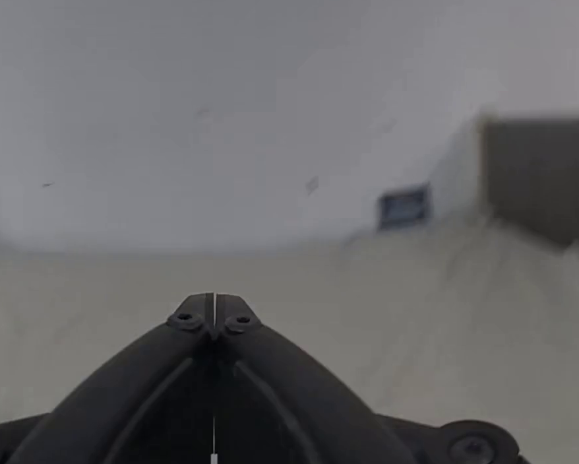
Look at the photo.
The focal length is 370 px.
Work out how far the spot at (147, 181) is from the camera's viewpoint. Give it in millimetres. 1205 mm
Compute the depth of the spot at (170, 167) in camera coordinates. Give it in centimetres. 120 cm
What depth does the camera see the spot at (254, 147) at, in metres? 1.21 m
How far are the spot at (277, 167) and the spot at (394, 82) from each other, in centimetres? 50 cm
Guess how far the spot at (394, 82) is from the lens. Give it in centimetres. 119 cm
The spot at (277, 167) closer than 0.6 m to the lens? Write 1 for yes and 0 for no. 0
